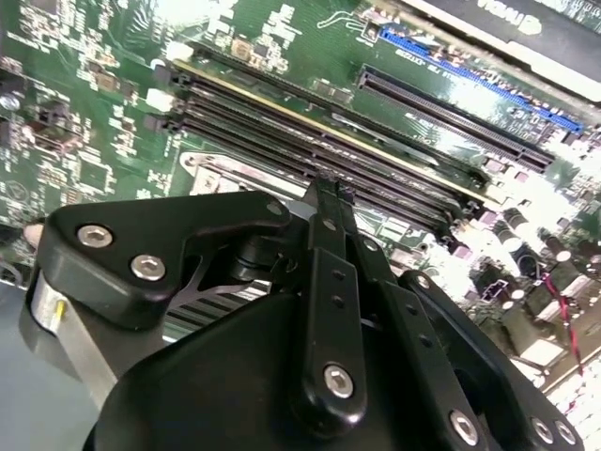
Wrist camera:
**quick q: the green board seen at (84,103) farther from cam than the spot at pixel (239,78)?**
Yes.

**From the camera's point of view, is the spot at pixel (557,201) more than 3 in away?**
Yes.

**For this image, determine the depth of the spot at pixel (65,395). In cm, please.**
Approximately 18.8 cm.

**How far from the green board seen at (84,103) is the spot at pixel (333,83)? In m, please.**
Straight line: 0.116 m.

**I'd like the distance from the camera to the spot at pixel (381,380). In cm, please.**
7.6 cm or so.

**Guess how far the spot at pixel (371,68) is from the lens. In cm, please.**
Around 15.2 cm.

